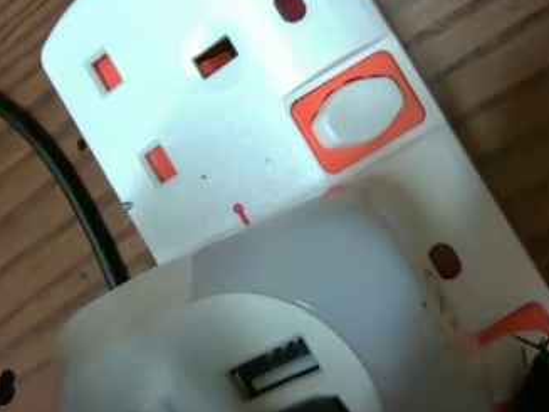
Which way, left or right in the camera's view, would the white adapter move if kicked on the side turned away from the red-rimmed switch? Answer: Right.
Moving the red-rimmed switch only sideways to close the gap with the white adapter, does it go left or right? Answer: Left.
